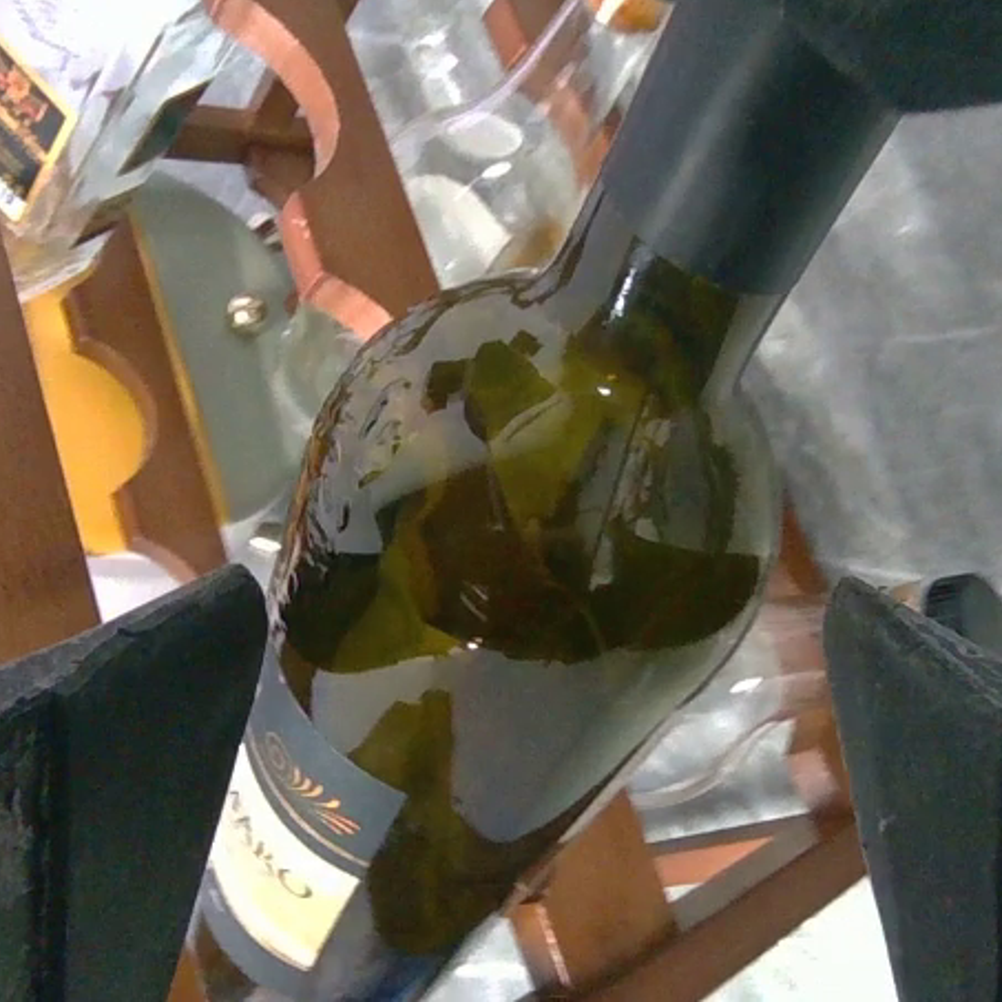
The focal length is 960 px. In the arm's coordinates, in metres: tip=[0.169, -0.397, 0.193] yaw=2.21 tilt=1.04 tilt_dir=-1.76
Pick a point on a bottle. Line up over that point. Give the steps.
Bottle: at (534, 527)
Where the gripper would land: (542, 589)
Gap right in the image ~ 0.023 m
Gap up in the image ~ 0.018 m
Image right, in the arm's axes = (cos(yaw), sin(yaw)) = (cos(2.21), sin(2.21)) = (-0.597, 0.803)
Image up, in the arm's axes = (-sin(yaw), cos(yaw)) = (-0.803, -0.597)
Move = gap right * image right + gap up * image up = 0.023 * (-0.597, 0.803) + 0.018 * (-0.803, -0.597) = (-0.028, 0.008) m
Goal = tip + move = (0.169, -0.397) + (-0.028, 0.008) = (0.141, -0.389) m
Length of the move = sqrt((-0.028)**2 + 0.008**2) = 0.029 m
Already lined up (within 0.02 m)? 0.029 >= 0.02, so no
